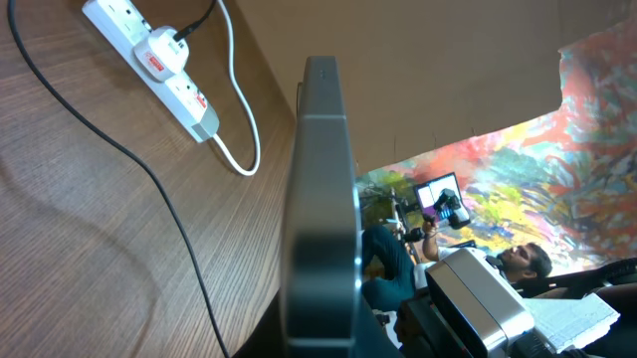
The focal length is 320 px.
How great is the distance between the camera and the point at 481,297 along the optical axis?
13.7 centimetres

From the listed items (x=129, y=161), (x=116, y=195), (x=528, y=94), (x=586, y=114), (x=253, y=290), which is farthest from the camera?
(x=586, y=114)

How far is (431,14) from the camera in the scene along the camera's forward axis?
0.724 meters

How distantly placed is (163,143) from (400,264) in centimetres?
172.1

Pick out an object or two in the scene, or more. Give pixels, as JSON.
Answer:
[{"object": "black charger cable", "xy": [146, 168]}]

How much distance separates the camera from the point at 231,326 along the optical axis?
1.396 feet

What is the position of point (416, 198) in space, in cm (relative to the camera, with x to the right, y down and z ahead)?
(79.2, 15.1, 262.6)

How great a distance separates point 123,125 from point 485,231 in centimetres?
323.0

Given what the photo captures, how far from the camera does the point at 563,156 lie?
8.293 feet

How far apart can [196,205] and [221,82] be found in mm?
261

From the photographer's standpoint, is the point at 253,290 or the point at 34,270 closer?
the point at 34,270

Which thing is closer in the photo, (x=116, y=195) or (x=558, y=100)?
(x=116, y=195)

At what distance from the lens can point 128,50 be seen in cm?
37.8

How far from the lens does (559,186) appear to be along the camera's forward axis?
8.796 ft

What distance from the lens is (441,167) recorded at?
269.3cm

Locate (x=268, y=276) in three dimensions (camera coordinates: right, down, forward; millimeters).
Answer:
(-86, 164, 544)

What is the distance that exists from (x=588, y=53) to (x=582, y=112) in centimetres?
43.4

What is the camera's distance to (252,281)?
0.498 meters
